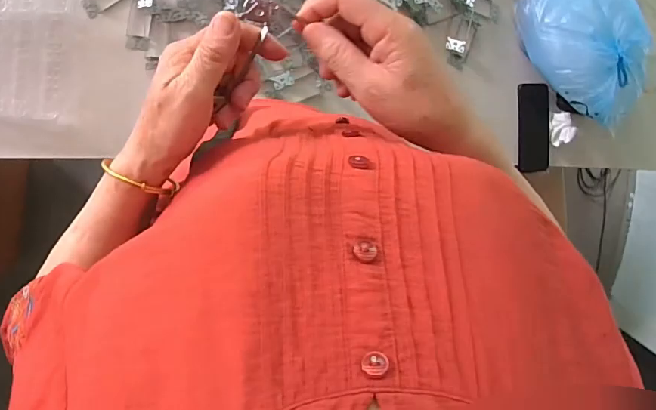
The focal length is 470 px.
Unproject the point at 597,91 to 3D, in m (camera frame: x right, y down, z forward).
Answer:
(0.510, -0.183, 0.724)

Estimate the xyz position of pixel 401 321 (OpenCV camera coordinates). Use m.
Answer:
(0.037, 0.054, 0.213)

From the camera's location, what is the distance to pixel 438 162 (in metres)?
0.279

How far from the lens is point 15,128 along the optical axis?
0.594m

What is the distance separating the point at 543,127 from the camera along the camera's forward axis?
860 millimetres

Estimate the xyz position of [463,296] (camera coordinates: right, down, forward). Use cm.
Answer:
(7.0, 4.5, 22.4)

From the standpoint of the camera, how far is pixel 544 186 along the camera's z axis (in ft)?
4.107

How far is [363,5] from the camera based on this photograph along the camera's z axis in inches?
11.77

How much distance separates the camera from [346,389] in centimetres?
19.0

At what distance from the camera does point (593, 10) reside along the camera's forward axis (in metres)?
0.663

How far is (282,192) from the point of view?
0.787 ft

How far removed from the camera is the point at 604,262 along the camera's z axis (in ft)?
6.464
